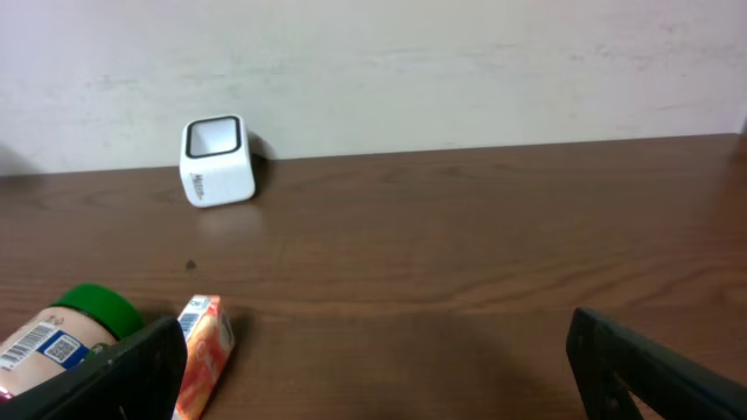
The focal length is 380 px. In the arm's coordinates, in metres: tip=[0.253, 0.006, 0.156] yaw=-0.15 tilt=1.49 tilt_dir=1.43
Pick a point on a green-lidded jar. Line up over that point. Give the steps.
Green-lidded jar: pixel (91, 319)
Going straight down, the gripper lands: below the image
Gap right in the image: about -0.200 m
Gap up in the image: about 0.120 m
Image right, in the arm's axes = (cos(yaw), sin(yaw)) = (cos(-0.15), sin(-0.15)) = (0.989, -0.149)
Image up, in the arm's axes = (-sin(yaw), cos(yaw)) = (0.149, 0.989)
Move = gap right * image right + gap up * image up = -0.200 * (0.989, -0.149) + 0.120 * (0.149, 0.989) = (-0.180, 0.148) m
Goal = tip + move = (0.253, 0.006) + (-0.180, 0.148) = (0.073, 0.154) m
Distance to move = sqrt((-0.180)^2 + 0.148^2) = 0.233 m
Lined up before moving (within 0.02 m)? 0.233 >= 0.02, so no
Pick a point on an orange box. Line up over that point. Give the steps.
Orange box: pixel (203, 320)
Going straight down, the gripper lands: below the image
Gap right in the image: about -0.123 m
Gap up in the image: about 0.121 m
Image right, in the arm's axes = (cos(yaw), sin(yaw)) = (cos(-0.15), sin(-0.15)) = (0.989, -0.149)
Image up, in the arm's axes = (-sin(yaw), cos(yaw)) = (0.149, 0.989)
Move = gap right * image right + gap up * image up = -0.123 * (0.989, -0.149) + 0.121 * (0.149, 0.989) = (-0.104, 0.138) m
Goal = tip + move = (0.253, 0.006) + (-0.104, 0.138) = (0.149, 0.144) m
Distance to move = sqrt((-0.104)^2 + 0.138^2) = 0.173 m
Lined up before moving (within 0.02 m)? 0.173 >= 0.02, so no
